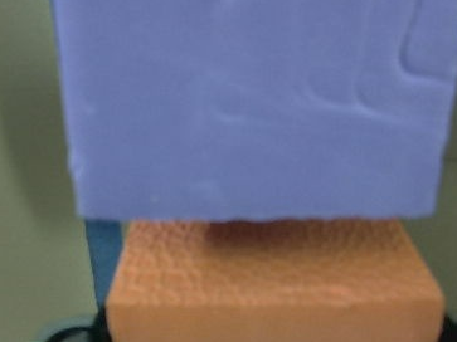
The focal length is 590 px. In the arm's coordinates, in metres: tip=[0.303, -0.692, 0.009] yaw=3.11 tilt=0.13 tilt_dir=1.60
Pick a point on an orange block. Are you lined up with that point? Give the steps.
Orange block: at (276, 330)
Where the gripper would land: (262, 276)
Error right in the picture ≈ -0.001 m
Error up in the picture ≈ 0.021 m (measured parallel to the ground, though from here the point appears below the landing spot)
Picture right, in the arm's axes = (cos(yaw), sin(yaw)) = (cos(3.11), sin(3.11)) = (-1.000, 0.032)
Picture up, in the arm's axes = (-sin(yaw), cos(yaw)) = (-0.032, -1.000)
Move = error right × picture right + error up × picture up = -0.001 × (-1.000, 0.032) + 0.021 × (-0.032, -1.000) = (0.000, -0.021) m
Goal = tip + move = (0.303, -0.692) + (0.000, -0.021) = (0.303, -0.713) m
Distance to move = √(0.000² + (-0.021)²) = 0.021 m
Lined up (within 0.02 m)? 0.021 ≥ 0.02, so no
